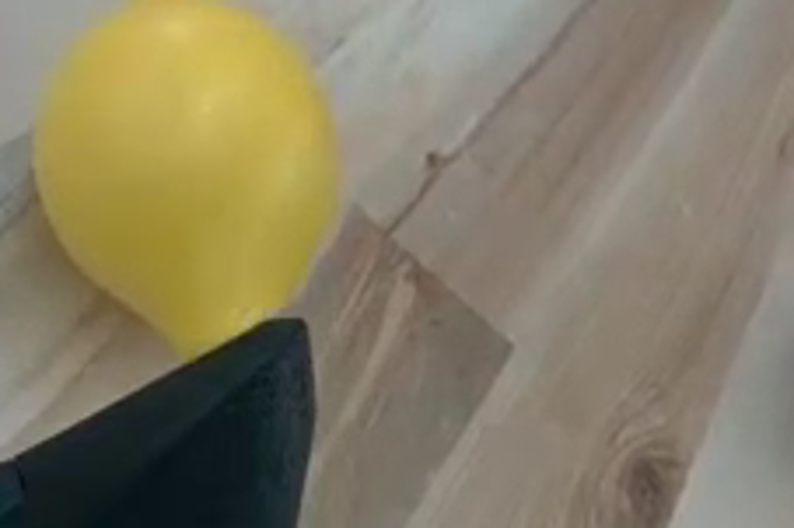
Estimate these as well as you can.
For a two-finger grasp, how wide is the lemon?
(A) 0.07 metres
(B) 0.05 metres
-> B
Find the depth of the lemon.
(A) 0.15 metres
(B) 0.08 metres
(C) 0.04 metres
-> A
